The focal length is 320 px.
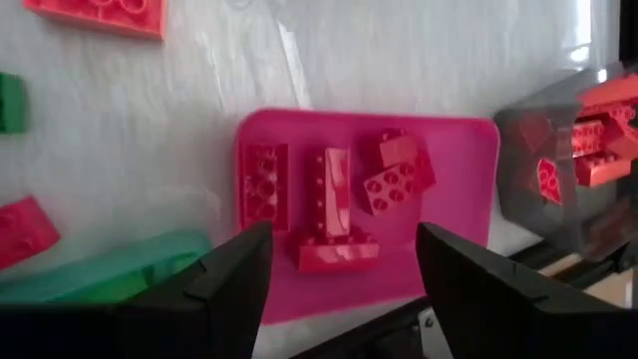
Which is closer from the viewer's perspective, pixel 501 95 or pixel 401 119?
pixel 401 119

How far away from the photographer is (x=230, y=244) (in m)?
0.084

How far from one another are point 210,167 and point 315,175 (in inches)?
2.93

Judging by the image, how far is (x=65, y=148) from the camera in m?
0.197

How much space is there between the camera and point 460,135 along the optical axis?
0.260 meters

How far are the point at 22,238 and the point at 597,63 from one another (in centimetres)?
52.2

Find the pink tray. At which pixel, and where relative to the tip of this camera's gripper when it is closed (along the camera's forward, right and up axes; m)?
[454,159], offset (0.170, 0.106, 0.036)

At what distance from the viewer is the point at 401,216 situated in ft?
0.943

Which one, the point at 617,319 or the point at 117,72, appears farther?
the point at 117,72

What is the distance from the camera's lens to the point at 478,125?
0.238 m

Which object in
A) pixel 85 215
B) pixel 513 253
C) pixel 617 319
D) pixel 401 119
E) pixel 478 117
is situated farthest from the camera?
pixel 513 253

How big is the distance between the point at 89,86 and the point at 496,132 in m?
0.271

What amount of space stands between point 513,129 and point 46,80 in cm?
35.8

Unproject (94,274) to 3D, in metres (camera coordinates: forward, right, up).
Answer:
(0.184, -0.129, -0.055)

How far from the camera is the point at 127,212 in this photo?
215mm

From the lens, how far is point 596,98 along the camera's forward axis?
0.285 m

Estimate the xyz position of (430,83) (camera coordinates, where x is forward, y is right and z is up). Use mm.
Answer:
(281, 96, 83)

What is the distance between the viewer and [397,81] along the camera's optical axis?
26.9 cm
